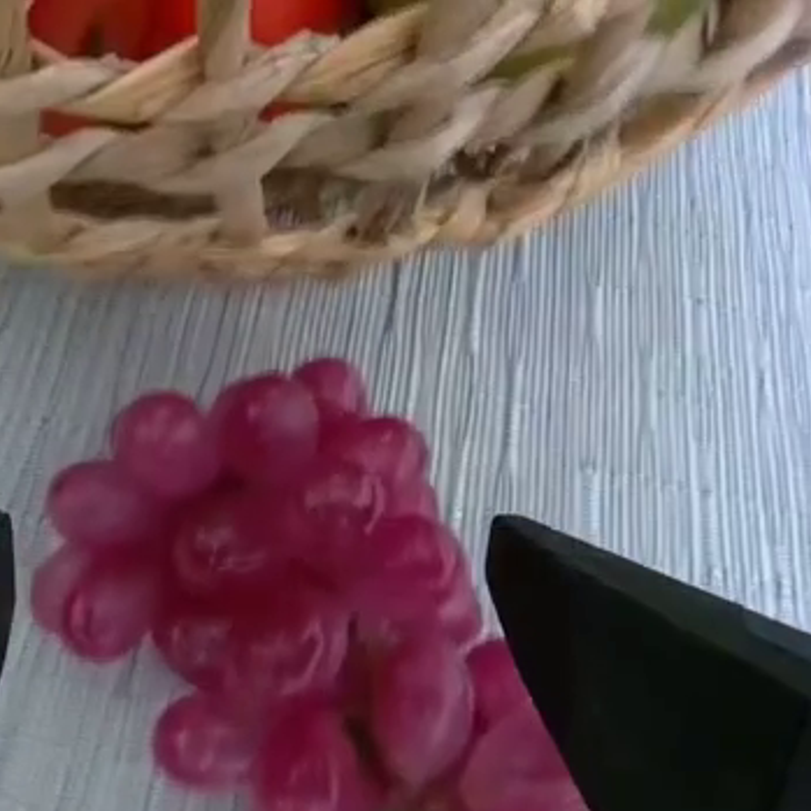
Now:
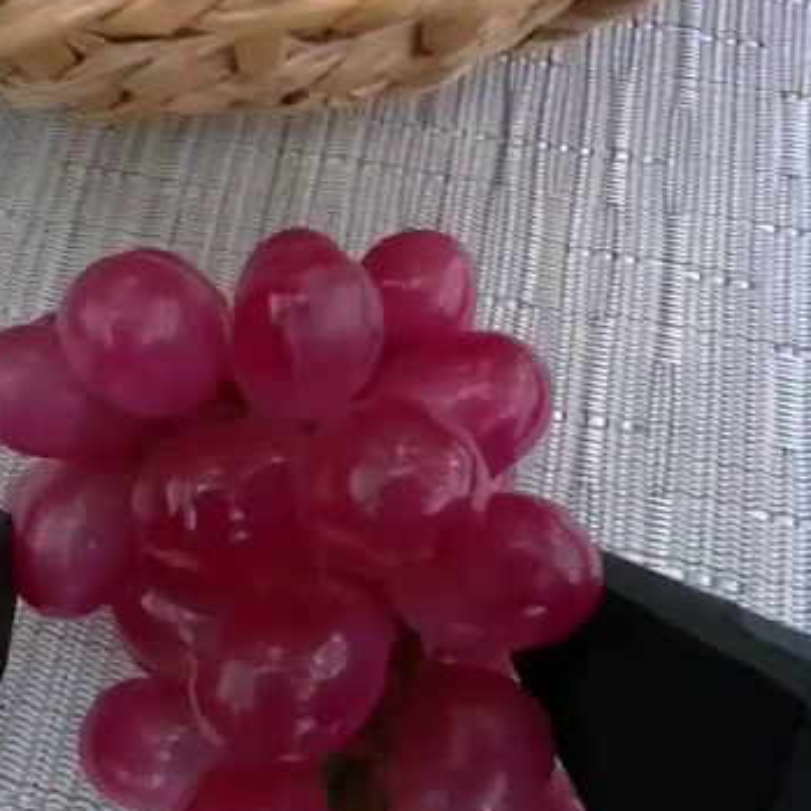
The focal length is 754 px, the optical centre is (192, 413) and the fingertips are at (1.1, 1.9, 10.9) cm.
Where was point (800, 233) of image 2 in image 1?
[598, 378]
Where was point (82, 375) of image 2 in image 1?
[133, 473]
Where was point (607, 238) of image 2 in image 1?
[466, 377]
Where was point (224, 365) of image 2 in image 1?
[223, 458]
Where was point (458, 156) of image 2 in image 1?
[359, 315]
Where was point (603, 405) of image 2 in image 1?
[462, 501]
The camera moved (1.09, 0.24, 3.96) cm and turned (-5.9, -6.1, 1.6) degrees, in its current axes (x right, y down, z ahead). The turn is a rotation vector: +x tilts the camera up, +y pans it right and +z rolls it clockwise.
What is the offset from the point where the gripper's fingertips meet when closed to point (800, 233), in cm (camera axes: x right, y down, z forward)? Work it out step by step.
Match in image 1: (598, 378)
Lens distortion: small
Corrected for the turn = (598, 378) rotated by (5.9, 6.1, -1.6) degrees = (711, 281)
Disparity in x = 711 − 800 = -89 px
Pixels from centre = 711 − 192 = 519 px
Depth = (focal length × move right − pixels from centre × move ahead) ÷ disparity = (754 × 1.09 − 519 × 3.96) ÷ (-89) = (821.86 − 2055.24) ÷ (-89) = -1233.38 ÷ (-89) = 13.9 cm
Right of the camera ≈ 11.4 cm
Down from the camera ≈ -3.4 cm
Offset = (right, down, depth) − fingertips = (11.4, -3.4, 13.9) − (1.1, 1.9, 10.9) = (10.3, -5.3, 3.0) cm
Between the fingers? no
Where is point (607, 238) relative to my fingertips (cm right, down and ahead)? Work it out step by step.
Match in image 1: (466, 377)
Lens distortion: small
Corrected for the turn = (466, 377) rotated by (5.9, 6.1, -1.6) degrees = (562, 286)
Disparity in y = 286 − 238 = 48 px
Pixels from centre = 286 − 413 = -127 px
Depth = (focal length × move down − pixels from centre × move ahead) ÷ disparity = (754 × 0.24 − (-127) × 3.96) ÷ 48 = (180.96 − (-502.92)) ÷ 48 = 683.88 ÷ 48 = 14.2 cm
Right of the camera = (x − centre x) × depth ÷ focal length = (607 − 192) × 14.2 ÷ 754 = 7.8 cm
Down from the camera = (y − centre y) × depth ÷ focal length = (238 − 413) × 14.2 ÷ 754 = -3.3 cm
Offset = (right, down, depth) − fingertips = (7.8, -3.3, 14.2) − (1.1, 1.9, 10.9) = (6.7, -5.2, 3.3) cm
Between the fingers? no
